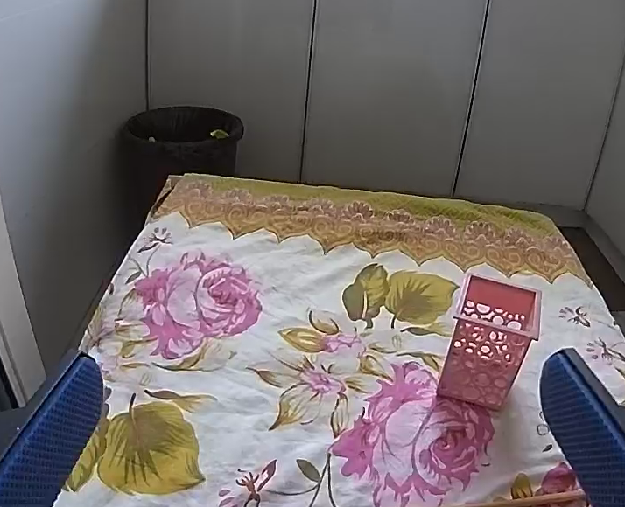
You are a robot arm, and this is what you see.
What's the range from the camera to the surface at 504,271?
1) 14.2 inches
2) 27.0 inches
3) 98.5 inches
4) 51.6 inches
2)
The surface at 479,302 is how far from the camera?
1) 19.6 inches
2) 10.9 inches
1)
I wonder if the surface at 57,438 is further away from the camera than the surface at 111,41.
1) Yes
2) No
2)
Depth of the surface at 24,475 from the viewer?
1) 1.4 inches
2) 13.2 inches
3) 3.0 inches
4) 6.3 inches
3)
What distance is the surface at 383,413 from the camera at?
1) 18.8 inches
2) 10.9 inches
1)
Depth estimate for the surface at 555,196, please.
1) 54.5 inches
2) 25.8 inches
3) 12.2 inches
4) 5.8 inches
1)
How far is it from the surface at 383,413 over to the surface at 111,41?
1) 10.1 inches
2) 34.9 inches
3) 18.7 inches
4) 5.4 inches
2)
